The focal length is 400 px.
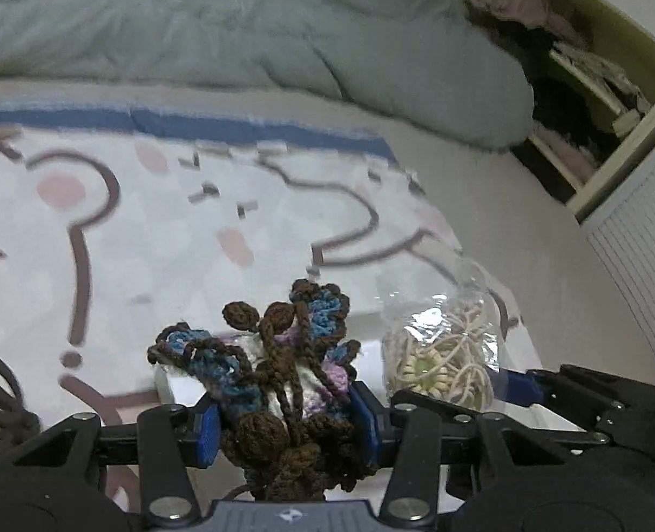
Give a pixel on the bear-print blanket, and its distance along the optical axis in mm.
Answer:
[161,237], 323 mm

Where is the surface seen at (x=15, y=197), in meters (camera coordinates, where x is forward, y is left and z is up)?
(0.263, 0.260, 0.064)

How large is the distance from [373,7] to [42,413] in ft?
3.396

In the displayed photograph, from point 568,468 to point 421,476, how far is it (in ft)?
0.104

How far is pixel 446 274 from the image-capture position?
0.474 m

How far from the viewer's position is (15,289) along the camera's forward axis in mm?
223

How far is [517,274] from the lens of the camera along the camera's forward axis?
0.632m

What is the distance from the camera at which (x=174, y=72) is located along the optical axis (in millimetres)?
516

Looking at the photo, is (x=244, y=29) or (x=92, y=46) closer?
(x=92, y=46)

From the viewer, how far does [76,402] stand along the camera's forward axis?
0.206 meters

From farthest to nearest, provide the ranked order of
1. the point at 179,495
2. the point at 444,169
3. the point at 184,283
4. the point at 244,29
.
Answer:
the point at 444,169
the point at 244,29
the point at 184,283
the point at 179,495

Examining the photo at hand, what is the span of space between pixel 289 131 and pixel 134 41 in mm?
268

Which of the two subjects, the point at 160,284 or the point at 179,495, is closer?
the point at 179,495

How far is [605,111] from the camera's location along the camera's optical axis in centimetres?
100.8

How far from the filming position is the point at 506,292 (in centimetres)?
48.3

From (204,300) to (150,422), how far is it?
227 mm

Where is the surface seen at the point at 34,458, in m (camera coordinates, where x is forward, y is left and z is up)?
(0.065, 0.065, -0.042)

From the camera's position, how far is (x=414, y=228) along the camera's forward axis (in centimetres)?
51.4
